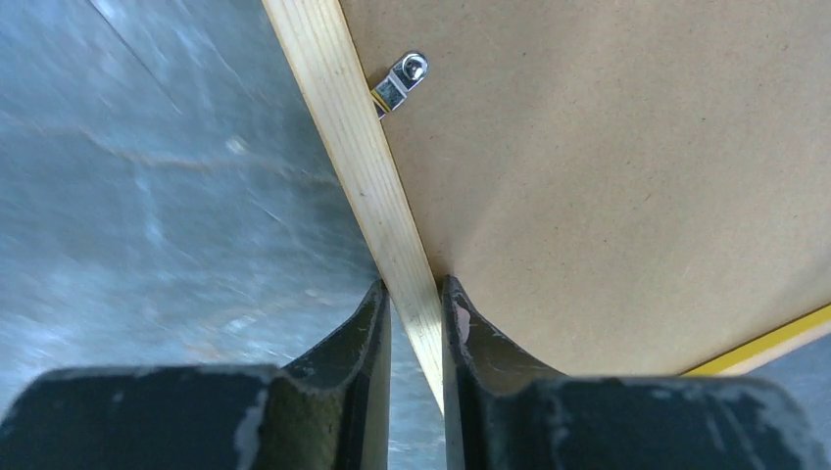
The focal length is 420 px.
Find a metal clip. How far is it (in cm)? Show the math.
Pixel: (408, 72)
Endpoints: (376, 108), (422, 55)
Apparent size = √((422 - 376)² + (108 - 55)²) = 70 px
Real size ≈ 1.9 cm
Depth = focal length × real size / apparent size = 420 × 1.9 / 70 = 11.4 cm
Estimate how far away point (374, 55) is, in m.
0.112
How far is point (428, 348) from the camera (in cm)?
16.7
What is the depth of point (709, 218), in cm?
18.2
